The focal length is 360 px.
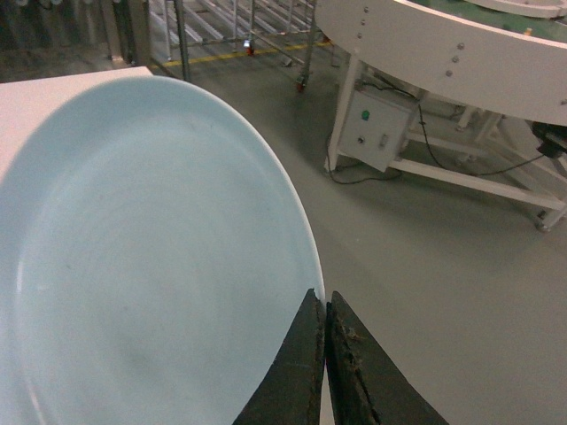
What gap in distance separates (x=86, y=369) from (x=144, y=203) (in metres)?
0.075

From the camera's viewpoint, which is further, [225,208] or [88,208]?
[88,208]

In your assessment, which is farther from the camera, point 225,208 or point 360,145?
point 360,145

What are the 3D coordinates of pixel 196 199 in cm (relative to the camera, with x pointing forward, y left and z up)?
(13.7, 3.6, 0.8)

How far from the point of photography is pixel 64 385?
151mm

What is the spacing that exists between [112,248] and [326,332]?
109mm

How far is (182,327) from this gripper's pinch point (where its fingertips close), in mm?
62

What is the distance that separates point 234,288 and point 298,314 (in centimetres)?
4.6

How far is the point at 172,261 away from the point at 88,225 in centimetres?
5.0

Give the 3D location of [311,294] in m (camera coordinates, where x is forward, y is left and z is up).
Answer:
(0.093, -0.006, -0.019)

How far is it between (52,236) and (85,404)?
0.075m

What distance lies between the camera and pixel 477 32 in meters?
1.112

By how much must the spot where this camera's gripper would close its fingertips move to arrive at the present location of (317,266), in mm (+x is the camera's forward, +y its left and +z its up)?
(0, 1, 10)

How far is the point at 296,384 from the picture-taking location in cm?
6.6

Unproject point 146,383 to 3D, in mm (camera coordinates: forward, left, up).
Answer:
(138, 56, -64)

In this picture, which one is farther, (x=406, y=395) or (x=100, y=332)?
(x=100, y=332)

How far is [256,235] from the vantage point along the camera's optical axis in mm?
125

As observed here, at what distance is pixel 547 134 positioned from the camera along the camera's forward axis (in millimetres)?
1486

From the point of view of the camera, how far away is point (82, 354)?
0.152m

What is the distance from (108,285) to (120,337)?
2.3cm

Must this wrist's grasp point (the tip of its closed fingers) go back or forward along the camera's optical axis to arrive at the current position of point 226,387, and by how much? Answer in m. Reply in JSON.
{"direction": "forward", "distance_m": 0.023}

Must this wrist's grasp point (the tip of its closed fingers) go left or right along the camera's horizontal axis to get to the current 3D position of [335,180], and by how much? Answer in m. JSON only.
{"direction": "right", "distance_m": 0.226}

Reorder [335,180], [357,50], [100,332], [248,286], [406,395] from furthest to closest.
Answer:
[335,180] → [357,50] → [100,332] → [248,286] → [406,395]

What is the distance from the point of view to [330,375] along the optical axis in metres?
0.089

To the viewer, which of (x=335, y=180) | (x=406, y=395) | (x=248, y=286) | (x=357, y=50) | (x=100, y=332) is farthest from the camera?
(x=335, y=180)

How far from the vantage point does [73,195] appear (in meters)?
0.161

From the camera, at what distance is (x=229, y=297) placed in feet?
0.418
